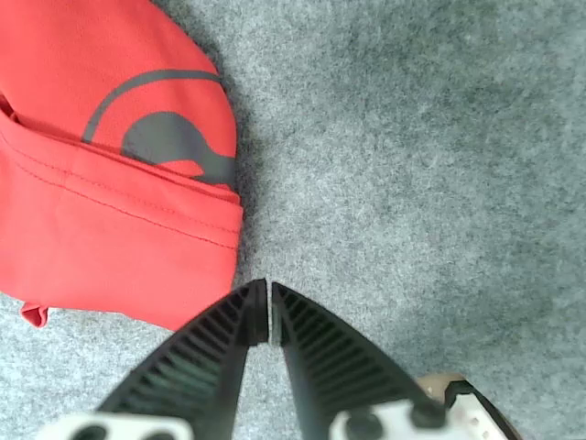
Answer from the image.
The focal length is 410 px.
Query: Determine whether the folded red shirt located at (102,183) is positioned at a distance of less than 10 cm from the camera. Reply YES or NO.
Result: NO
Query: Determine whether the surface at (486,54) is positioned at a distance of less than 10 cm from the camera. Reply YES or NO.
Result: NO
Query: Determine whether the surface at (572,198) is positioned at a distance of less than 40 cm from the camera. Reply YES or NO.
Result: YES
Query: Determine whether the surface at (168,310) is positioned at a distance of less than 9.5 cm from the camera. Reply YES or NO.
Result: NO
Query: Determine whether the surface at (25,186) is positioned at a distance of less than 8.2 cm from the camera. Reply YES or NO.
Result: NO
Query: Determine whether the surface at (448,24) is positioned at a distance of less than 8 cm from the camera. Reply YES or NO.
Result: NO
